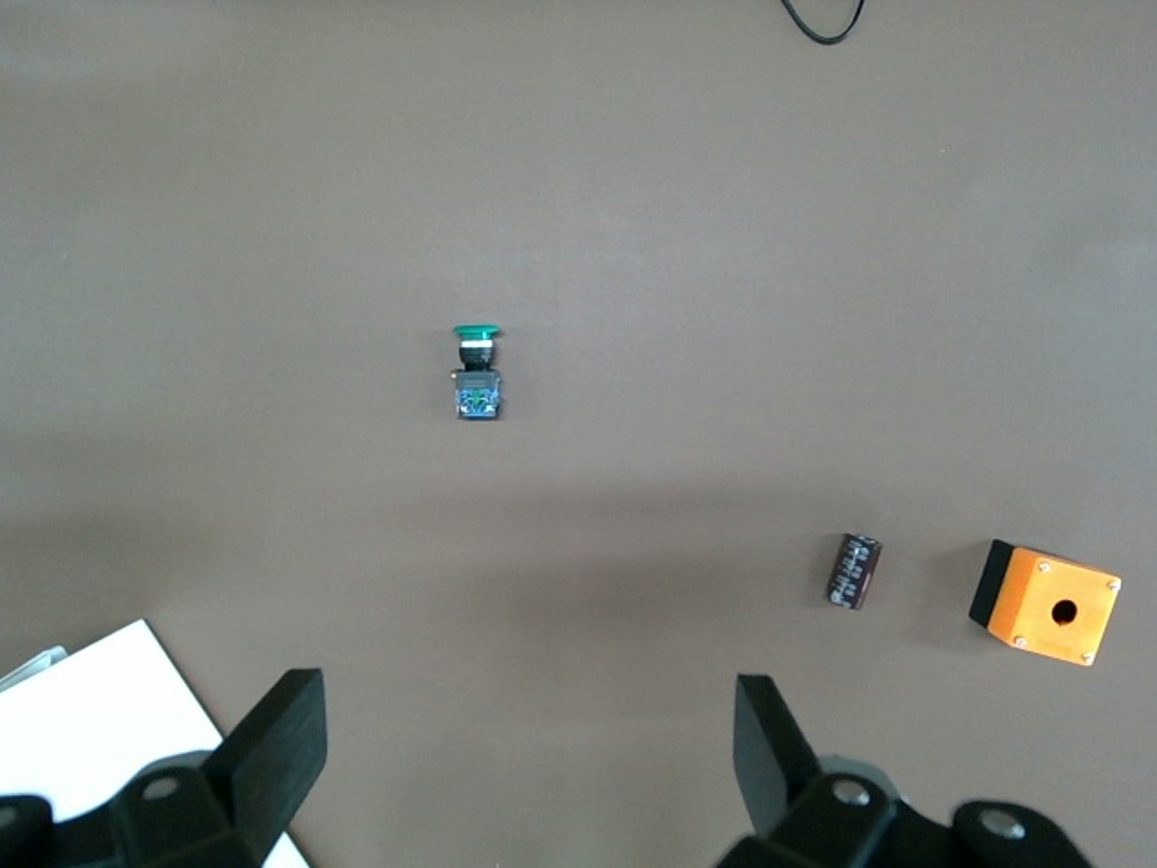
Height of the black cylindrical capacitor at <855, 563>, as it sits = 2.6 cm
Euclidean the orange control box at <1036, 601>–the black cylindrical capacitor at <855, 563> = 14.2 cm
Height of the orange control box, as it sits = 6.1 cm
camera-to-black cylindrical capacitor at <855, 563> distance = 60.6 cm
